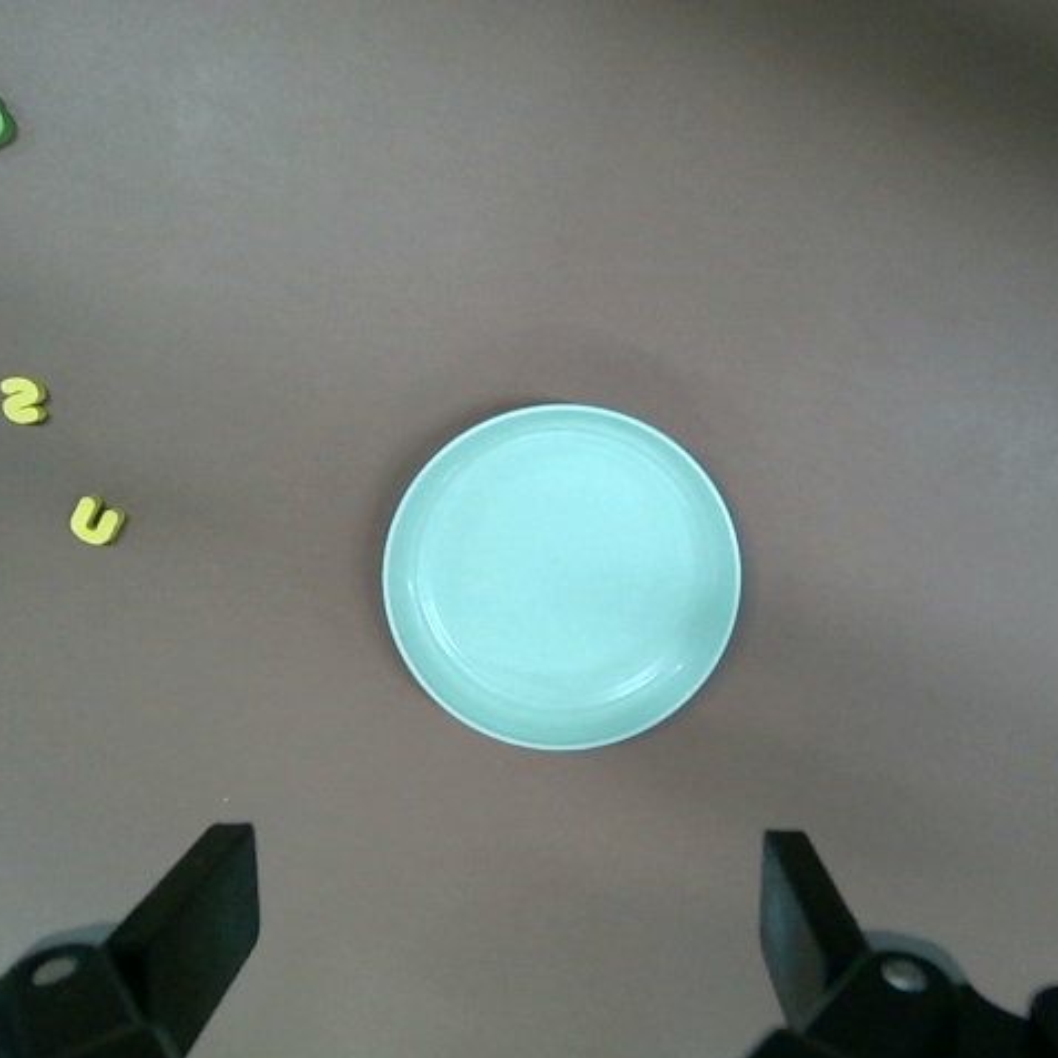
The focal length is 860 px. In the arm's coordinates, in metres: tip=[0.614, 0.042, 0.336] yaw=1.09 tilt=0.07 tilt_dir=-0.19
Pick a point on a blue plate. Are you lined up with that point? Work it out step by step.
Blue plate: at (560, 575)
Where the gripper would land: (537, 534)
Offset right in the image: about 0.013 m
Offset up in the image: about -0.025 m
Image right, in the arm's axes = (cos(yaw), sin(yaw)) = (cos(1.09), sin(1.09)) = (0.462, 0.887)
Image up, in the arm's axes = (-sin(yaw), cos(yaw)) = (-0.887, 0.462)
Move = offset right * image right + offset up * image up = 0.013 * (0.462, 0.887) + (-0.025) * (-0.887, 0.462) = (0.028, 0.000) m
New position = tip + move = (0.614, 0.042) + (0.028, 0.000) = (0.642, 0.042) m
Distance to move = sqrt(0.028^2 + 0.000^2) = 0.028 m
Lined up (within 0.02 m)? 0.028 >= 0.02, so no
